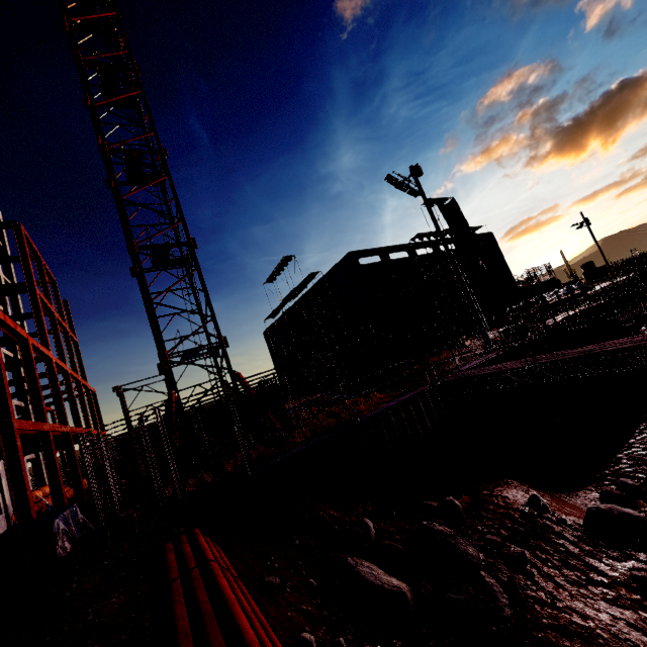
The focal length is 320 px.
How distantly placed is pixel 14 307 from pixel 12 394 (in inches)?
479

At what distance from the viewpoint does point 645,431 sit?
1859 centimetres

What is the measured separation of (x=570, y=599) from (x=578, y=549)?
2.24 metres

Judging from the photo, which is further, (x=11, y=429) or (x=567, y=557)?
(x=11, y=429)

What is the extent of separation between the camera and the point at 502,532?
9.12 meters

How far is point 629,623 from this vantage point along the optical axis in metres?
6.51

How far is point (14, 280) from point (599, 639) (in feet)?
141

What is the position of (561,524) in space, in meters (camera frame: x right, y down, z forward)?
(7.09, 5.98, 9.64)

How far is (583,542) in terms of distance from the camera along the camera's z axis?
902cm

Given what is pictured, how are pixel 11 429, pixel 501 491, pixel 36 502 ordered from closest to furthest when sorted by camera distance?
pixel 11 429, pixel 501 491, pixel 36 502

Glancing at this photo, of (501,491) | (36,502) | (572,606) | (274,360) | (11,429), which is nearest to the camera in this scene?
(572,606)

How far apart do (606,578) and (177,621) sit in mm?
10300

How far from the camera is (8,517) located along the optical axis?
17469mm

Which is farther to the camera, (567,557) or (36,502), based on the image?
(36,502)

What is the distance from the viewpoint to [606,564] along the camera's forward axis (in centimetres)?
826

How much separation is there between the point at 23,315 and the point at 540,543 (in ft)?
92.8

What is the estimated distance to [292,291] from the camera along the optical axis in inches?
1465

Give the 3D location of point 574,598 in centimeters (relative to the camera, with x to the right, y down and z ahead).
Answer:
(550, 603, 709)

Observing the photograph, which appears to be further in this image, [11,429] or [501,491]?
[501,491]

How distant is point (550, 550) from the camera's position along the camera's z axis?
28.2ft

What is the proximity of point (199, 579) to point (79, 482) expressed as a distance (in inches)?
731

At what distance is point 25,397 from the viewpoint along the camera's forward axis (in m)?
25.2

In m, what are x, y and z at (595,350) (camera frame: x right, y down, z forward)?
(7.50, 0.74, 8.91)
